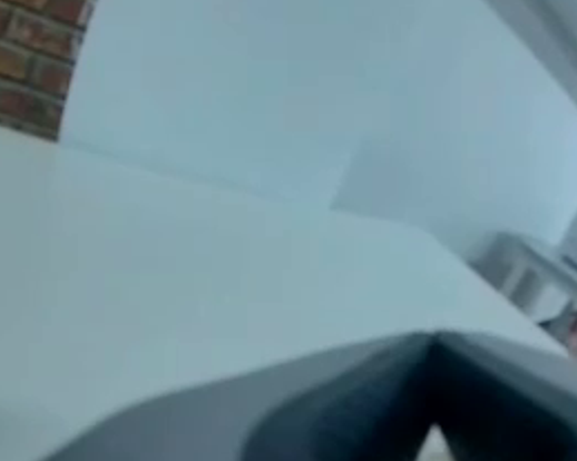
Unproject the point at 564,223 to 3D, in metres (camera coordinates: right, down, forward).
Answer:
(1.284, 0.016, 1.240)

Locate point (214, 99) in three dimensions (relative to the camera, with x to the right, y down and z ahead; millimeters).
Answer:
(-101, -162, 431)

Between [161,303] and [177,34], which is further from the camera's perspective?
[177,34]

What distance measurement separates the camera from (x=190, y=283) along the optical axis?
1.024 ft

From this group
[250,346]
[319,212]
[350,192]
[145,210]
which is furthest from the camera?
[350,192]

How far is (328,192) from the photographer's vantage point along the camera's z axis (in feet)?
1.815

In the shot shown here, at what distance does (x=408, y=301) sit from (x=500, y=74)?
0.703 m

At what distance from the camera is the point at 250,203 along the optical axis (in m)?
0.486

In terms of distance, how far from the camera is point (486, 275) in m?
1.181

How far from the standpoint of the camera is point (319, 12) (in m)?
0.395

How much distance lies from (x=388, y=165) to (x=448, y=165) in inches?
7.82

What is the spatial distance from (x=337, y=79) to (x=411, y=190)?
45.8 cm

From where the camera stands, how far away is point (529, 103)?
778mm

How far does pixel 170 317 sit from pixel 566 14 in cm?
107.3

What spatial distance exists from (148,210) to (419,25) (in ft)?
1.988

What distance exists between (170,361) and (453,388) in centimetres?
19.7

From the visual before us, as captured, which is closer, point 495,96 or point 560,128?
point 495,96

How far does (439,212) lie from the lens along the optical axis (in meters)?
0.902

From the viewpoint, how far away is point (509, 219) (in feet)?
3.417

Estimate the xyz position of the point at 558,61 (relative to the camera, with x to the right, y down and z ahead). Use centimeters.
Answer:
(80.0, -52.3, 71.7)

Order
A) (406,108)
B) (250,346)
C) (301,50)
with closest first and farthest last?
(250,346) < (301,50) < (406,108)

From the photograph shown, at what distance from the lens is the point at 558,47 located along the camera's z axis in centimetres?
68.9
